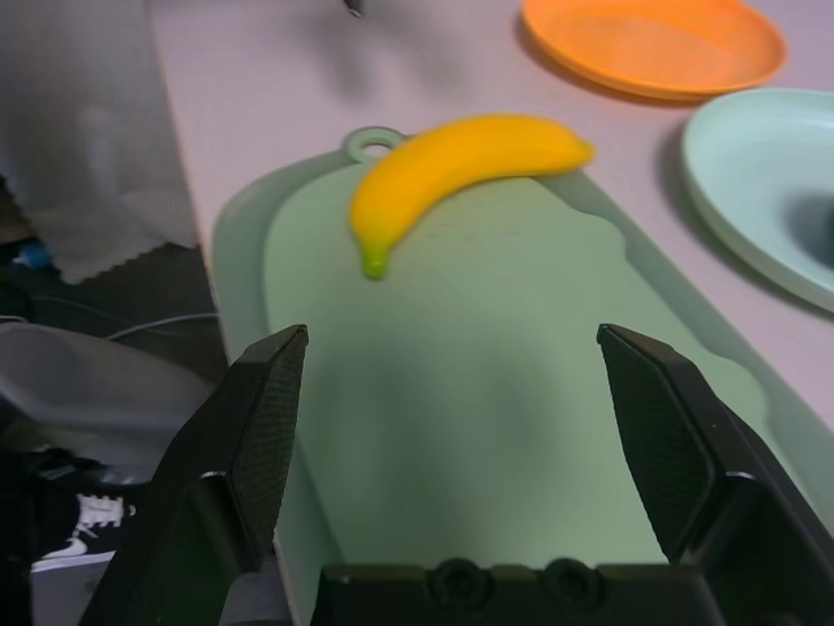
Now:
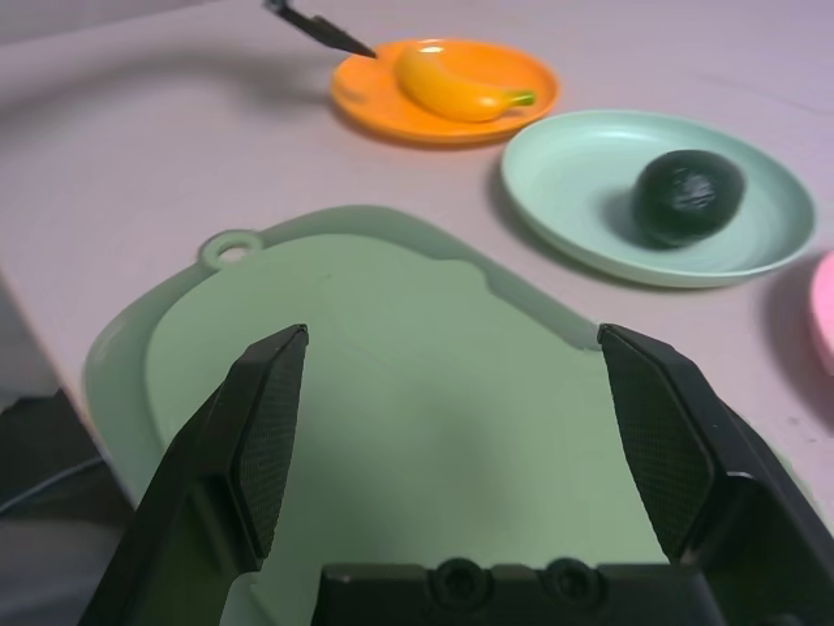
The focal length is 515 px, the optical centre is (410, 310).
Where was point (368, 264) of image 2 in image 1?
[505, 195]
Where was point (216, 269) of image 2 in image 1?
[357, 161]
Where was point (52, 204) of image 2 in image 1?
[231, 63]
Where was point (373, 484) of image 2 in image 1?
[442, 407]
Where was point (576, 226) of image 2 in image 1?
[750, 219]
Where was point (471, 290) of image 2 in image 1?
[605, 252]
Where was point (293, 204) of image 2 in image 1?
[449, 117]
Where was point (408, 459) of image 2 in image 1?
[484, 396]
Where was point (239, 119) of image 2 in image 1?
[421, 20]
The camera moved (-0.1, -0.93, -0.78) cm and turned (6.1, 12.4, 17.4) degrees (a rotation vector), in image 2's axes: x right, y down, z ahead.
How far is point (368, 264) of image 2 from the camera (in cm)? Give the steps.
In image 1: (505, 195)
Lens distortion: small
Corrected for the turn = (505, 195) rotated by (-6.1, -12.4, -17.4) degrees = (364, 246)
Shift in y = 246 − 264 = -18 px
Pixels from centre = 246 − 310 = -64 px
Depth = (focal length × move down − pixels from centre × move ahead) / shift = (515 × (-0.93) − (-64) × (-0.78)) / (-18) = (-478.95 − 49.92) / (-18) = -528.87 / (-18) = 29.4 cm
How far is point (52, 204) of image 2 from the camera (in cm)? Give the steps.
In image 1: (231, 63)
Lens distortion: small
Corrected for the turn = (231, 63) rotated by (-6.1, -12.4, -17.4) degrees = (40, 188)
Shift in y = 188 − 204 = -16 px
Pixels from centre = 188 − 310 = -122 px
Depth = (focal length × move down − pixels from centre × move ahead) / shift = (515 × (-0.93) − (-122) × (-0.78)) / (-16) = (-478.95 − 95.16) / (-16) = -574.11 / (-16) = 35.9 cm
